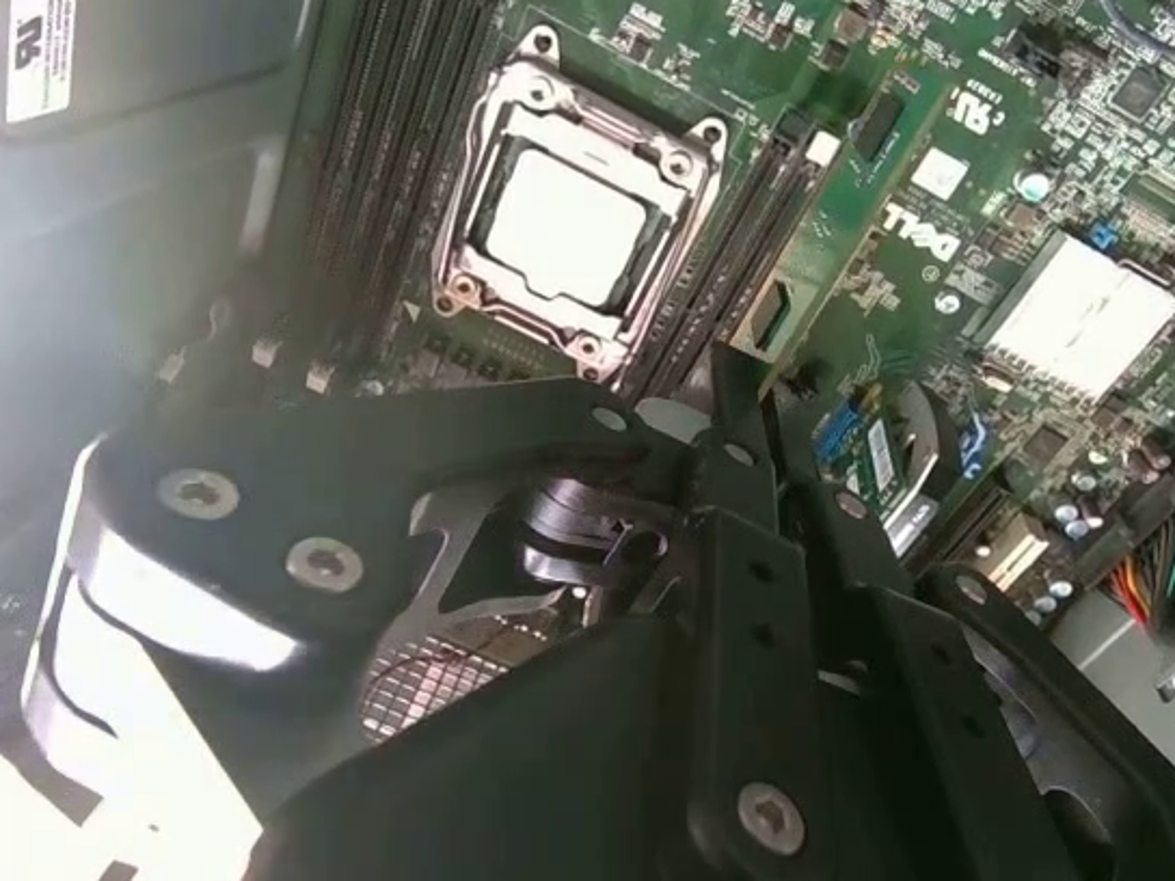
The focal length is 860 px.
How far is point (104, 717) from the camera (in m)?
0.077
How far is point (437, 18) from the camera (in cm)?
24.7
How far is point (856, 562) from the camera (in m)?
0.117
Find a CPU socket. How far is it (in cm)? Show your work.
Position in the image: (579, 210)
Endpoints: (466, 157), (688, 257)
Span in the image = sqrt((688 - 466)^2 + (257 - 157)^2) = 243 px
Actual span ≈ 7.7 cm
Distance = focal length * actual span / span in the image = 860 * 7.7 / 243 = 27.3 cm
